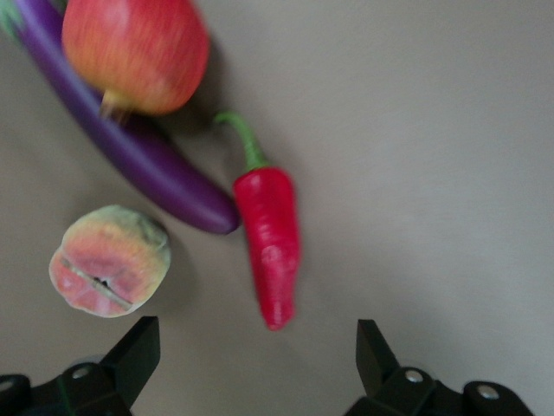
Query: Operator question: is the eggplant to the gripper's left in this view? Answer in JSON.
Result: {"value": true}
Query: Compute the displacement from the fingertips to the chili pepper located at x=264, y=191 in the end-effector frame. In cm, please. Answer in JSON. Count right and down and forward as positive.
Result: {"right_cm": 0.0, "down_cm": -7.0, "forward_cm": 6.7}
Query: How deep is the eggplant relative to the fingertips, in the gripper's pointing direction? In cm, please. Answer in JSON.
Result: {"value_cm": 5.9}
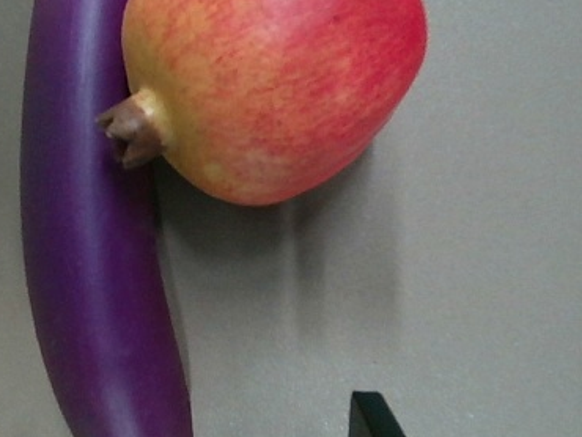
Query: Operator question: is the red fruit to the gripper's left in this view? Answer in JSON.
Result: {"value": false}
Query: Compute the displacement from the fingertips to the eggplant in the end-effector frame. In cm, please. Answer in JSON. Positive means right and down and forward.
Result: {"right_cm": -2.3, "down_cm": -4.6, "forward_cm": 0.8}
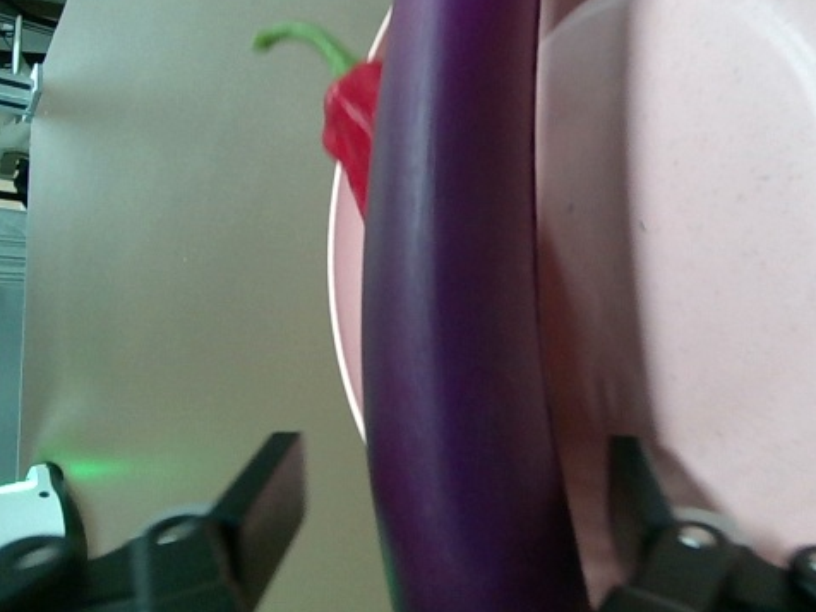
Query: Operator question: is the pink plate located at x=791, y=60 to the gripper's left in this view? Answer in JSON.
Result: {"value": false}
